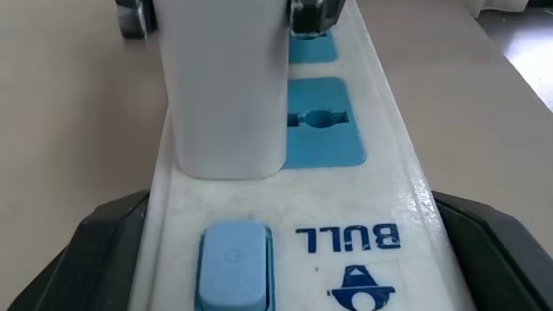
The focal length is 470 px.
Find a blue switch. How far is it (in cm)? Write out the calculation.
Position in the image: (233, 289)
Endpoints: (199, 270), (270, 273)
Apparent span = sqrt((270 - 199)^2 + (273 - 270)^2) = 71 px
Actual span: about 1.1 cm
Distance = focal length * actual span / apparent span = 470 * 1.1 / 71 = 7.3 cm
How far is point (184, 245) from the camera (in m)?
0.082
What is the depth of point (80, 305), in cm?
6.4
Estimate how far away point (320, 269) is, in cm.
7.7
